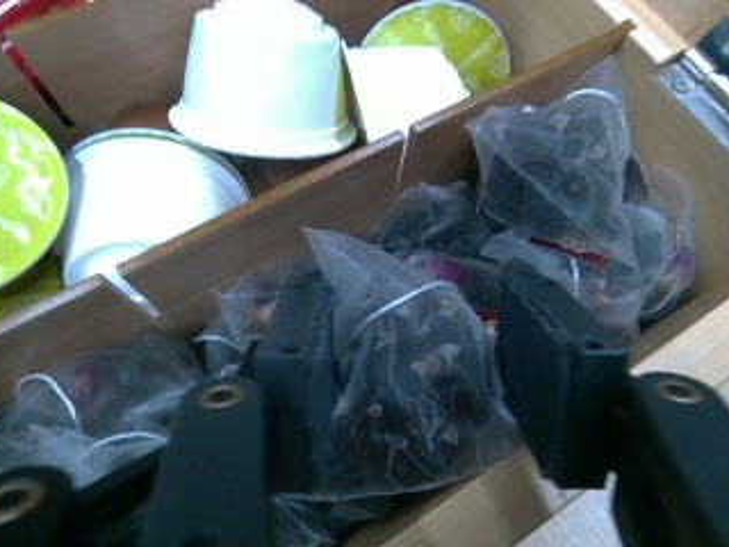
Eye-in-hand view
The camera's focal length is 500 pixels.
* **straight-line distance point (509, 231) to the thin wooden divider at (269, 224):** 0.055 meters
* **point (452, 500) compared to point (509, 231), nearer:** point (452, 500)
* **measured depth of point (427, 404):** 0.078 meters
